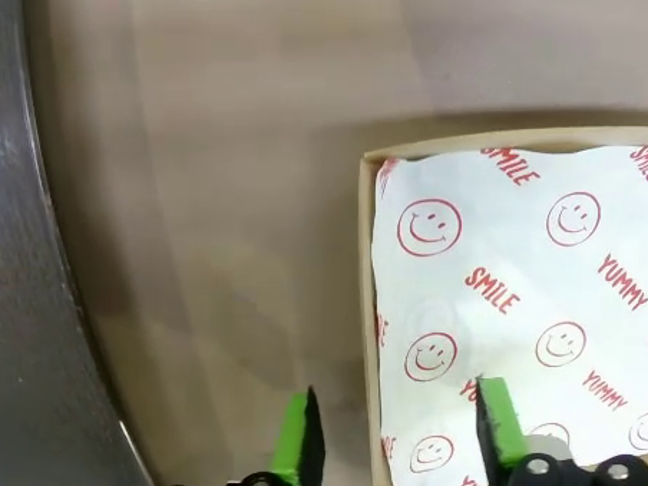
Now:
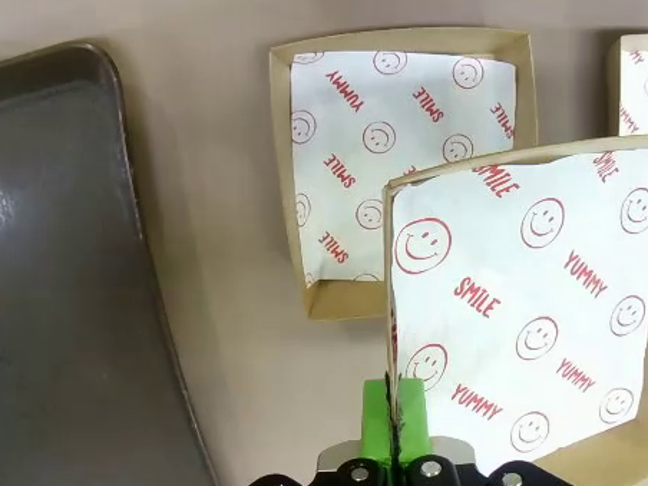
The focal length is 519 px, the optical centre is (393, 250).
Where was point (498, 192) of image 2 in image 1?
moved
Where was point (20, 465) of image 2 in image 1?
out of view
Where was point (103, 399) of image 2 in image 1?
out of view
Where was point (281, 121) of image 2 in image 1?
out of view
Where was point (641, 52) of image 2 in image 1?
out of view
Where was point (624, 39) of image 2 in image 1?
out of view
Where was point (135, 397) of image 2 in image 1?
out of view
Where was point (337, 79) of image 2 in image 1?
out of view
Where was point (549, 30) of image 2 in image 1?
out of view
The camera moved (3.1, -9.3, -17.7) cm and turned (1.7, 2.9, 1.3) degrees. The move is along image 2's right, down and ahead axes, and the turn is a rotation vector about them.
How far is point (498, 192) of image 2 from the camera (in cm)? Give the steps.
In image 1: it moved, so can't triangulate
Estimated depth ≈ 14.2 cm
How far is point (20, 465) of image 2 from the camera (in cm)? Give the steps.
In image 1: out of view, so can't triangulate
Estimated depth ≈ 31.4 cm
